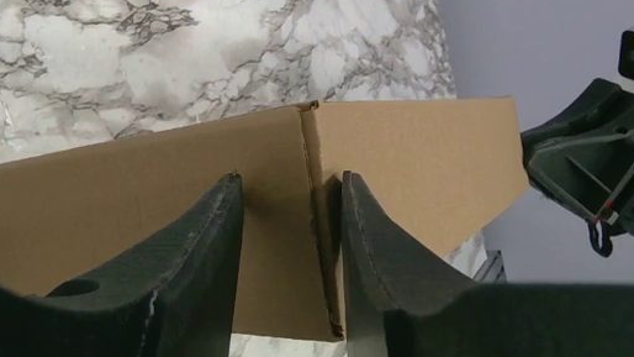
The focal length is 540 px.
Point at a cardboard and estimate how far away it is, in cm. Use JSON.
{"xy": [73, 204], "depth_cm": 18.4}
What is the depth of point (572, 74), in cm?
78.4
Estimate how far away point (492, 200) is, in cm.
28.3
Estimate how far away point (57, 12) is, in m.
0.273
